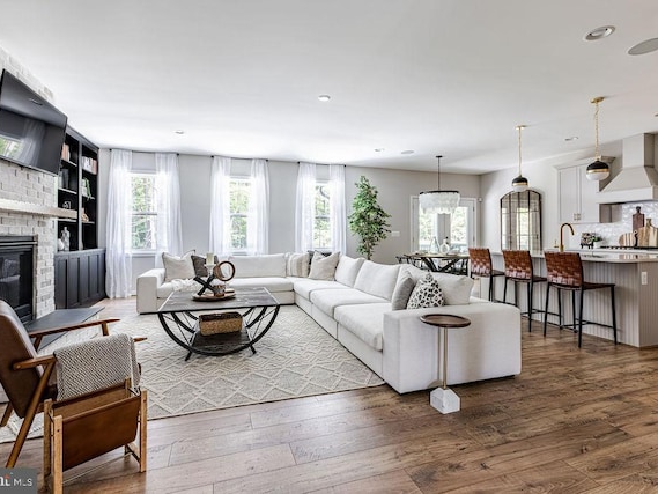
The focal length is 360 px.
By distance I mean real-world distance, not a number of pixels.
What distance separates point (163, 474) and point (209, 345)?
1856mm

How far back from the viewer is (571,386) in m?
2.72

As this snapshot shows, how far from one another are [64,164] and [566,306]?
23.7ft

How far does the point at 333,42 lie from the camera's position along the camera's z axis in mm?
2852

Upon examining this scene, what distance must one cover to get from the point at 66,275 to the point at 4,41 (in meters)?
2.94

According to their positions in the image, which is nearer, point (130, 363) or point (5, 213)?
point (130, 363)

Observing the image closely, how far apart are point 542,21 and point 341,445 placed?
3160 millimetres

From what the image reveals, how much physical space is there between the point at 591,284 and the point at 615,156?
3.66m

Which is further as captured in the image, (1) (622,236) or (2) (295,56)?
(1) (622,236)

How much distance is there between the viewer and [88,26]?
8.60ft

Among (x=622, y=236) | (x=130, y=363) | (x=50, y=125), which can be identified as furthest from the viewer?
(x=622, y=236)

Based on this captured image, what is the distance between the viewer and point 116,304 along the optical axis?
18.8 ft

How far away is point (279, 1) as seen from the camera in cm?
236

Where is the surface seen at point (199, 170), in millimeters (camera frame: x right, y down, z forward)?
(-2505, -1475, 6866)

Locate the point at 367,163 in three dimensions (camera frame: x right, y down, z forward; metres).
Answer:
(0.82, -1.80, 7.70)

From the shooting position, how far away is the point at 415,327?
2.59 meters

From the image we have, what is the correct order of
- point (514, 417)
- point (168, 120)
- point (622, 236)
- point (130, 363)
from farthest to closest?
point (622, 236)
point (168, 120)
point (514, 417)
point (130, 363)

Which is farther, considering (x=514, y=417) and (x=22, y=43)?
(x=22, y=43)

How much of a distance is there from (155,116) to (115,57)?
157cm

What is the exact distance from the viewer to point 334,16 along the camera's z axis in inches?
99.3

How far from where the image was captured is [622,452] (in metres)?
1.90

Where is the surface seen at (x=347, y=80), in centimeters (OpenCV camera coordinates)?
(18, -167, 356)

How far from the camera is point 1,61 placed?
3.00 metres
